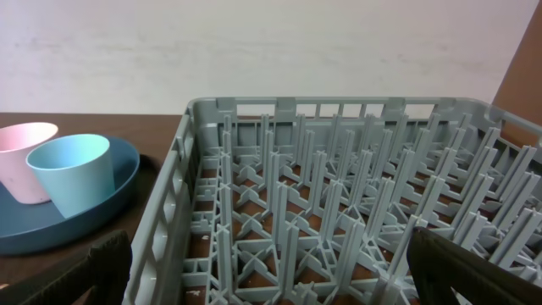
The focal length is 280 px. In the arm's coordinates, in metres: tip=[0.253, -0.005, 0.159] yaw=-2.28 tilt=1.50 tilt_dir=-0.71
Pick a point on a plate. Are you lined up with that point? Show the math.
Plate: pixel (36, 230)
Spot straight below the gripper: below the image
Gap right in the image ≈ -0.213 m
Gap up in the image ≈ 0.118 m
Image right, in the arm's axes = (cos(yaw), sin(yaw)) = (cos(-2.28), sin(-2.28)) = (-0.651, -0.759)
Image up, in the arm's axes = (-sin(yaw), cos(yaw)) = (0.759, -0.651)
Move = gap right * image right + gap up * image up = -0.213 * (-0.651, -0.759) + 0.118 * (0.759, -0.651) = (0.228, 0.085) m
Target = tip + move = (0.253, -0.005) + (0.228, 0.085) = (0.481, 0.080) m
Length of the move = sqrt(0.228^2 + 0.085^2) = 0.243 m
Lined up (within 0.02 m)? 0.243 >= 0.02, so no
